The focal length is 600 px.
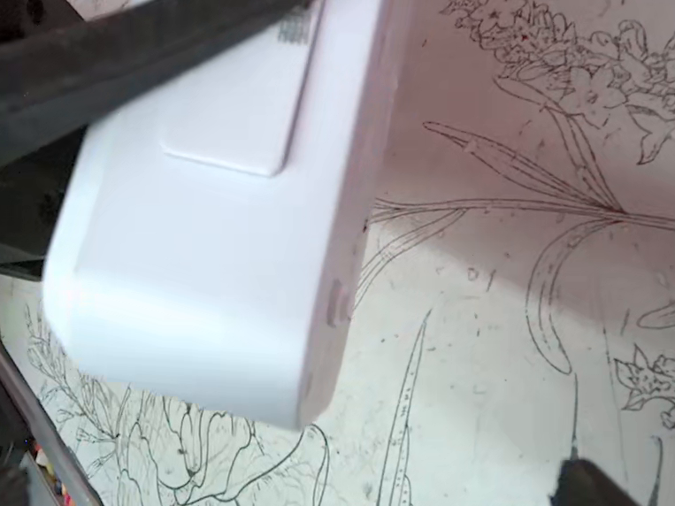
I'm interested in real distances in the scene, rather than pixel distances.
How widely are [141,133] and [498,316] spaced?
0.506 feet

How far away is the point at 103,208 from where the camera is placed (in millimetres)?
97

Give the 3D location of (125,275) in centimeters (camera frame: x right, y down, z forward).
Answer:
(-3.5, 0.3, 9.6)

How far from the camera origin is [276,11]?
0.094 m

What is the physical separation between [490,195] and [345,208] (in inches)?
5.56

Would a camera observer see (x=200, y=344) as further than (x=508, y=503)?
No

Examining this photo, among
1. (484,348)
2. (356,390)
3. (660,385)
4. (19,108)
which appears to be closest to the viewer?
(19,108)

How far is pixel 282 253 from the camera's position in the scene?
94 millimetres

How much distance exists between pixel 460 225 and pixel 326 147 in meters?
0.145

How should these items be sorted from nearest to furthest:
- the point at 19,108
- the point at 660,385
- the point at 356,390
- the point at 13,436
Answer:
the point at 19,108
the point at 660,385
the point at 356,390
the point at 13,436

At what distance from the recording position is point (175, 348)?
9.6 cm

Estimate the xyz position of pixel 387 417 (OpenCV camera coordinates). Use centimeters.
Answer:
(1.7, 5.5, 23.5)

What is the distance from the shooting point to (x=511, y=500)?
20.6 centimetres

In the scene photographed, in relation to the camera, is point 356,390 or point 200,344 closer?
point 200,344

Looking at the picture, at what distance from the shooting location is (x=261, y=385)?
0.313ft

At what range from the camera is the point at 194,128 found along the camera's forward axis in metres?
0.097

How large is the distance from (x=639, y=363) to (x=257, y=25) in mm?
155

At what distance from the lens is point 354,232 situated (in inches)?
4.30

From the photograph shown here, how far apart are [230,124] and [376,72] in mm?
27

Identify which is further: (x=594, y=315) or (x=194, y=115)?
(x=594, y=315)

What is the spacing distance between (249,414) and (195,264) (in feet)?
0.082

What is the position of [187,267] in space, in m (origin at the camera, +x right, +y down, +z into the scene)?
(-0.024, 0.002, 0.095)

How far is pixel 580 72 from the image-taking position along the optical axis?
8.54 inches
